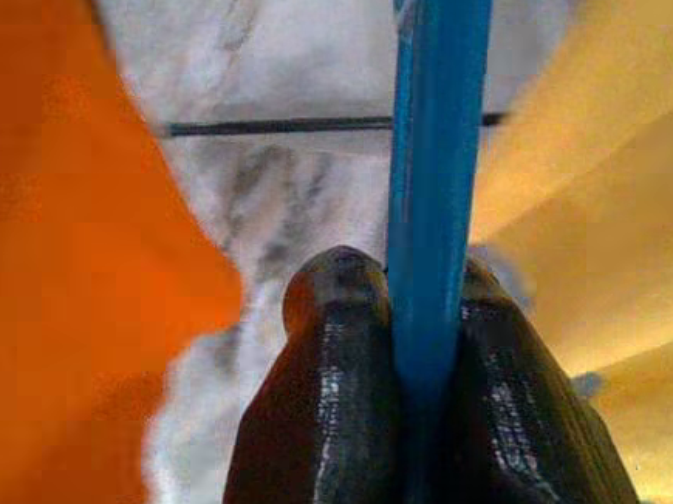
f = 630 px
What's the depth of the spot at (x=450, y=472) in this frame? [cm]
6.4

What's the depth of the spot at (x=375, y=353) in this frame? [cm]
6.6

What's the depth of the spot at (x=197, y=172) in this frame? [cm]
83.9

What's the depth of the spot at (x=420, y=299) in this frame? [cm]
6.6

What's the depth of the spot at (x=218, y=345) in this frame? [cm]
78.2

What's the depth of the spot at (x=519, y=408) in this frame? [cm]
6.1

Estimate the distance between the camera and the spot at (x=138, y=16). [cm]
90.1

